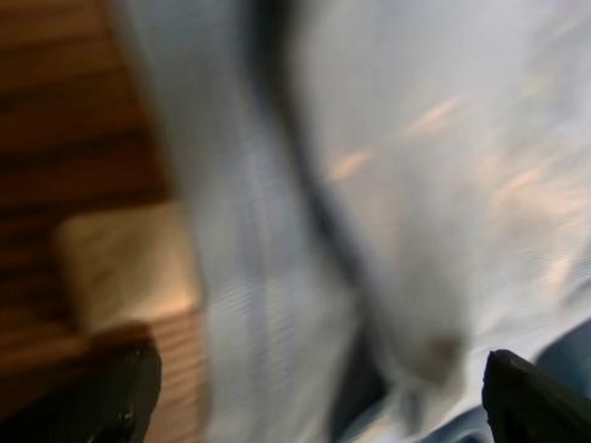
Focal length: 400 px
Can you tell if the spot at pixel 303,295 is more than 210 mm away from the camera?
no
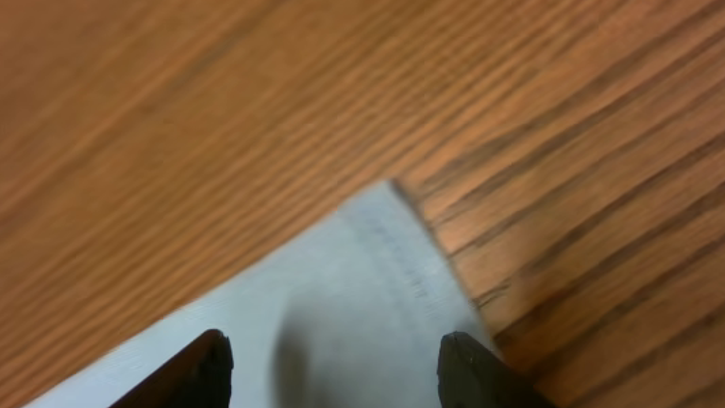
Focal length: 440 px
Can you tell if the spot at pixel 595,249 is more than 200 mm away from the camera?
no
